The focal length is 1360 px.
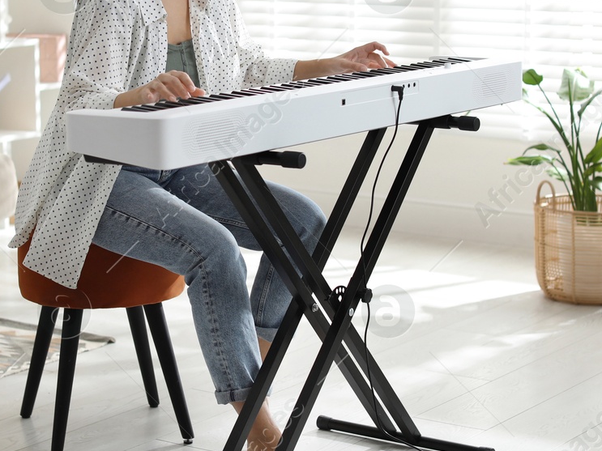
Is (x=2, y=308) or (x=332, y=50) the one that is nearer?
(x=2, y=308)

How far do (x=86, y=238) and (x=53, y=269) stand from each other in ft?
0.35

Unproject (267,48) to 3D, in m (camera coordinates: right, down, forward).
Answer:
(-0.13, -0.70, 5.36)

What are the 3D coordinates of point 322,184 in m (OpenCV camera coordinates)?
(0.08, -0.16, 5.27)

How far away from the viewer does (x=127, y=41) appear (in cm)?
260

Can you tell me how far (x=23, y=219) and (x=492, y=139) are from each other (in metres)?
2.48

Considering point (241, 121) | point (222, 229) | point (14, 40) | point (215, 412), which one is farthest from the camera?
point (14, 40)

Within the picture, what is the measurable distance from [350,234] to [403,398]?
6.01 feet

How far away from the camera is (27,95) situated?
16.4 ft

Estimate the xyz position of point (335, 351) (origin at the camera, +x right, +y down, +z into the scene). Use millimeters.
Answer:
(65, 237, 2583)

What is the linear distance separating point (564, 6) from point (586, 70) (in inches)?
9.1

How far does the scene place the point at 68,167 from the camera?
2602 mm

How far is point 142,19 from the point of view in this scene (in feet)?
8.63

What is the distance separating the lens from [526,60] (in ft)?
15.5

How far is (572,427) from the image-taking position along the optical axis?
117 inches

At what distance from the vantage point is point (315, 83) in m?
2.42

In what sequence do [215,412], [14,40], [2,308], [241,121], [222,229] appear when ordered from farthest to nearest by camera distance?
[14,40] > [2,308] > [215,412] > [222,229] > [241,121]

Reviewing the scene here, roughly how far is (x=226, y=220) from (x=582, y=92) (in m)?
1.71

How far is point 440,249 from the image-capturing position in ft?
15.5

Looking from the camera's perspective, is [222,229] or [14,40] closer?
[222,229]

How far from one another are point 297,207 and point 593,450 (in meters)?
0.79

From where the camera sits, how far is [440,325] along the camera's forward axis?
3793mm

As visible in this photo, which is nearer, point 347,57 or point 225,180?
point 225,180
